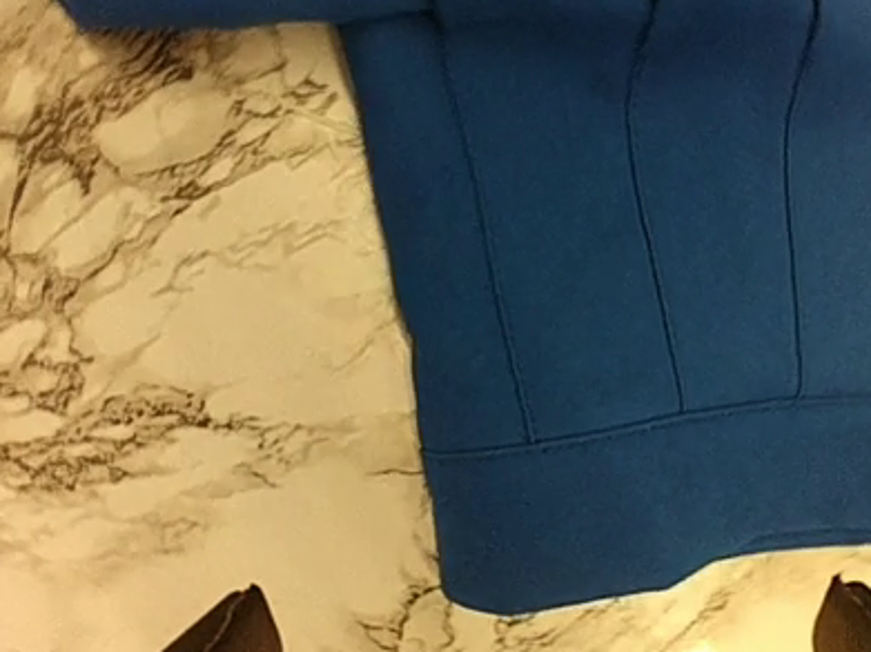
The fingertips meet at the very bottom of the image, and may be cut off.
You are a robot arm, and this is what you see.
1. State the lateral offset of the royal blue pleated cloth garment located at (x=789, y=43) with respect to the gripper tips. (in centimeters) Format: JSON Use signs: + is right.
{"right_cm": 7}
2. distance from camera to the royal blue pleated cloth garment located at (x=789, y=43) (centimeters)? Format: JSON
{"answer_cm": 19}
